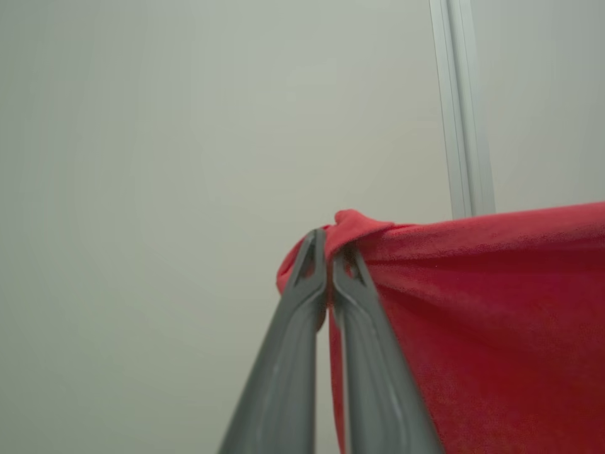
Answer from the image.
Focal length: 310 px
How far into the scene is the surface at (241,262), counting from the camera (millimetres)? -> Its depth is about 464 millimetres.
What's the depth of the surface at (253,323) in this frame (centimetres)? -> Around 45.2 centimetres.
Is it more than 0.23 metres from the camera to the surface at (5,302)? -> yes
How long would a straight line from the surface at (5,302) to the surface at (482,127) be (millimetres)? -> Around 755 millimetres, point to point.
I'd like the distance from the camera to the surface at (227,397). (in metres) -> Looks like 0.438 metres.
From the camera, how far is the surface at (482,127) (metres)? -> About 0.453 metres from the camera.
